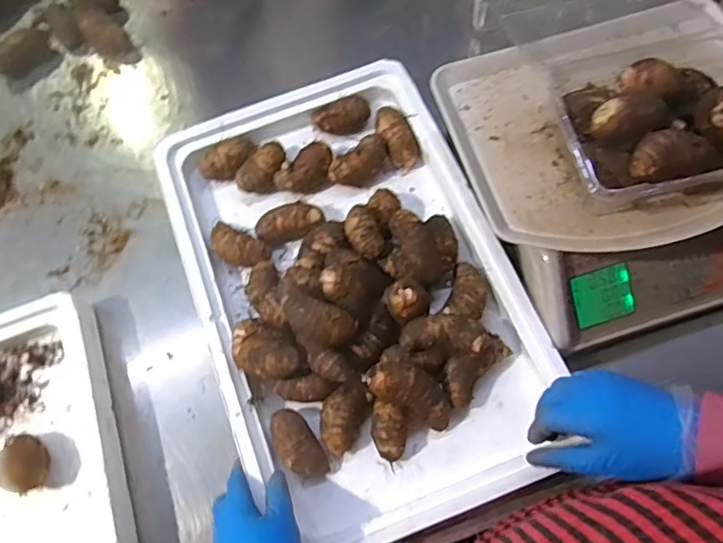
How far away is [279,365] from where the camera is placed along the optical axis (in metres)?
0.52

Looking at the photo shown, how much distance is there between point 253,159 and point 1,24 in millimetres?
475

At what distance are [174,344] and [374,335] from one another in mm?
220

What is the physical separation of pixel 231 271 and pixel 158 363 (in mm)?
123

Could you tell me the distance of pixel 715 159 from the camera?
1.563 ft

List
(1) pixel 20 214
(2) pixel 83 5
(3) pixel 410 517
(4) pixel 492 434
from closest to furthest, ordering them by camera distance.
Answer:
(3) pixel 410 517
(4) pixel 492 434
(1) pixel 20 214
(2) pixel 83 5

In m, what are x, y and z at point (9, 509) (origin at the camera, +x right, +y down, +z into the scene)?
(-0.337, 0.227, 0.555)

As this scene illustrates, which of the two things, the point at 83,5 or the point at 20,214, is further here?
the point at 83,5

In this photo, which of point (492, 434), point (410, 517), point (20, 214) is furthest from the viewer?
point (20, 214)

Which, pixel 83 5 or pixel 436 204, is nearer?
pixel 436 204

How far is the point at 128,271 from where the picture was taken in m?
0.65

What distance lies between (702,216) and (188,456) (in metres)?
0.53

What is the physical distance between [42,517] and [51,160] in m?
0.42

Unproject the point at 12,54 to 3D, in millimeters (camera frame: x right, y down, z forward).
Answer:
(-461, -287, 767)

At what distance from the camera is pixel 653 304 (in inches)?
21.82

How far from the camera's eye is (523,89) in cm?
56.9

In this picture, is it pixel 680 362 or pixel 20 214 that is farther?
pixel 20 214

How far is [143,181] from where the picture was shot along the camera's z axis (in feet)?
2.28

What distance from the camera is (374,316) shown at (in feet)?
1.87

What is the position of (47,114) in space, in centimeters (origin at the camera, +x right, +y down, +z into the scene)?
(-40.7, -20.2, 75.0)

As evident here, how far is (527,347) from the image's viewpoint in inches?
21.64

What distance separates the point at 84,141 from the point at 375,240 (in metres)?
0.42

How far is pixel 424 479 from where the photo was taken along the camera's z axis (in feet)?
1.74
